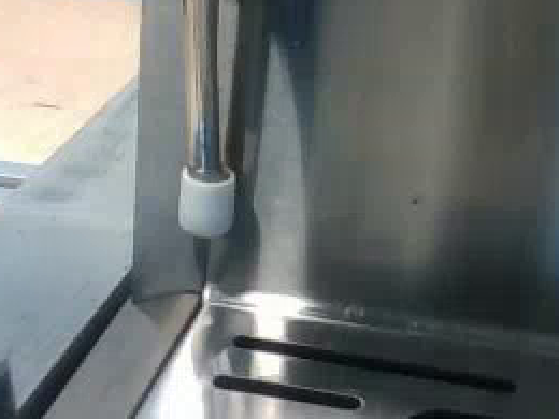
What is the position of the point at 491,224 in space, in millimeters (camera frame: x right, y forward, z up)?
(49, 303, -4)

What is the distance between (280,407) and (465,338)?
51 mm

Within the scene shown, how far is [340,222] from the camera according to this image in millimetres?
313

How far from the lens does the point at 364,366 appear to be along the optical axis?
0.304m

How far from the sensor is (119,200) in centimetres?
38.7

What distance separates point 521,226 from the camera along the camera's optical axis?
30.1cm

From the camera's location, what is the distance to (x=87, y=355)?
1.062 ft

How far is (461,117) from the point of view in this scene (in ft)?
0.965

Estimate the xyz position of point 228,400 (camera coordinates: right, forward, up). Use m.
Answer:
(-0.011, 0.292, -0.042)

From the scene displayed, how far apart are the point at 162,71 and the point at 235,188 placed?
33mm

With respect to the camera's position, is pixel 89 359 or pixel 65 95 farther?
pixel 65 95

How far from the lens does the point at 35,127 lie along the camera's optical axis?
0.554 m

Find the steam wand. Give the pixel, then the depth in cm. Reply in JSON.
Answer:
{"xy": [203, 41], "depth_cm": 29.5}

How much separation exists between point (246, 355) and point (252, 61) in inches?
2.69

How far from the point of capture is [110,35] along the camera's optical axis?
0.654 meters

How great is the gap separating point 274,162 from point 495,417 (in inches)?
3.09
